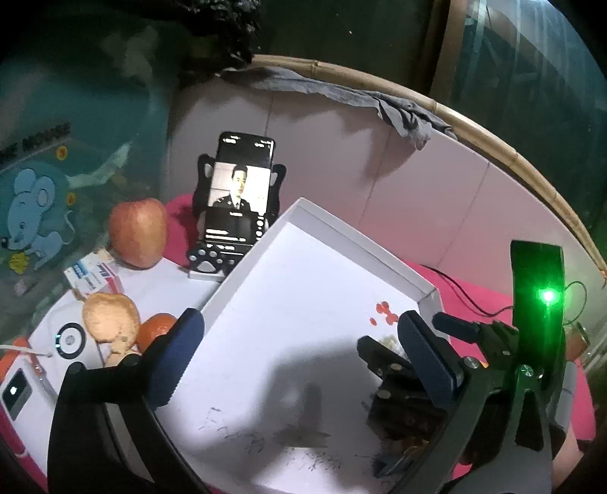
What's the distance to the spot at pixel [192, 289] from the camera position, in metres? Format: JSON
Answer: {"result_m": 0.254}
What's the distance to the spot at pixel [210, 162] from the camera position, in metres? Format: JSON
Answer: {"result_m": 0.268}
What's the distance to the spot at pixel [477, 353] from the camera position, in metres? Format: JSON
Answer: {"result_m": 0.268}
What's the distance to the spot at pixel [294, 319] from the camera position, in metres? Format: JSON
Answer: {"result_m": 0.217}
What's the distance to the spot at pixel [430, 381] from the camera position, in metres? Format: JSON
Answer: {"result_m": 0.070}
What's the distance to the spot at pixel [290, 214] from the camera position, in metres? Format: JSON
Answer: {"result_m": 0.296}
